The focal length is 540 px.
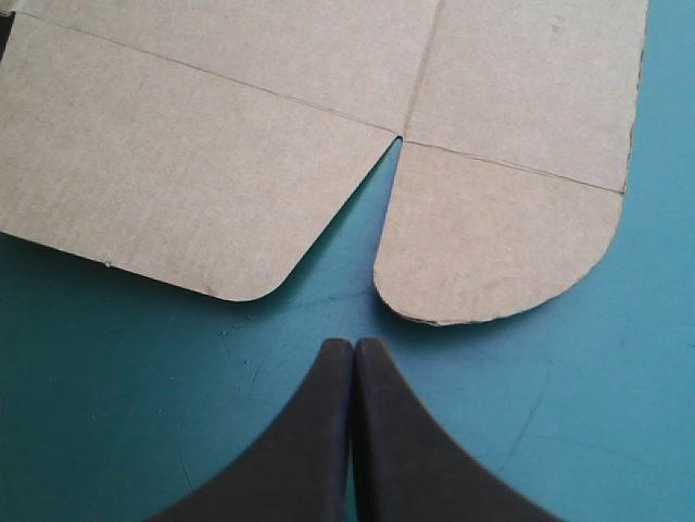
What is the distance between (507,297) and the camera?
0.204m

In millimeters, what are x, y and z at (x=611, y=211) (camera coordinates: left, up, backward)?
(-113, 10, -231)

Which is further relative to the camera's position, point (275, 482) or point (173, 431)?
point (173, 431)

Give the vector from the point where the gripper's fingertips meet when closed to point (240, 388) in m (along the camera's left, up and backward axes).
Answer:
(0.042, -0.027, -0.085)

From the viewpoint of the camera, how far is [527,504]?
0.064 m

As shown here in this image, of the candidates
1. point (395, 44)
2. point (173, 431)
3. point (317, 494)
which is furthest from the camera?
point (395, 44)

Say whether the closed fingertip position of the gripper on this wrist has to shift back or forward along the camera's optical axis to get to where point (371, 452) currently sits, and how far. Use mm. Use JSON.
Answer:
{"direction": "back", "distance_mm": 45}

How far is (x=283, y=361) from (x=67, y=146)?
12.7 centimetres

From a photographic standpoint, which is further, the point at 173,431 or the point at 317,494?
the point at 173,431

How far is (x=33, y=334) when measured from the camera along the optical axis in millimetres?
213

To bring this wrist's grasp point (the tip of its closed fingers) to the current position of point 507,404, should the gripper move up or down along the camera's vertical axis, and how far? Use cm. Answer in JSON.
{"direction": "down", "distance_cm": 3.2}

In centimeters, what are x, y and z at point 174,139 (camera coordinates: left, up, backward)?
(7.4, 4.1, -23.3)

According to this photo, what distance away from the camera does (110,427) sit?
0.659 feet

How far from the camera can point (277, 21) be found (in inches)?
10.46

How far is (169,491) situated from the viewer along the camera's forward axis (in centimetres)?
19.4

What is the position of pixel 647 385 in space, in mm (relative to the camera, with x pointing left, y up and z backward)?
(-115, -57, -207)

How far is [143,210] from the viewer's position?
21.8 centimetres

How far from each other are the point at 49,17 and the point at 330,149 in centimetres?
14.8

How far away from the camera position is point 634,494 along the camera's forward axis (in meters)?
0.194

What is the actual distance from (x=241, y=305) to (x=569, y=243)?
136 millimetres

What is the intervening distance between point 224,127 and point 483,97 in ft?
0.397

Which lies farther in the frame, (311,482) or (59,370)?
(59,370)

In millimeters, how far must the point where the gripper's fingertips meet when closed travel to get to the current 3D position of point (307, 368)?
91

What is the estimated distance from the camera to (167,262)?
210mm

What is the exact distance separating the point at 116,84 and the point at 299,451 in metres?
0.216

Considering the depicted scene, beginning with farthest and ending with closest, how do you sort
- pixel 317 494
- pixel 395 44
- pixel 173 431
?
pixel 395 44, pixel 173 431, pixel 317 494

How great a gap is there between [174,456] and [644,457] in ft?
0.565
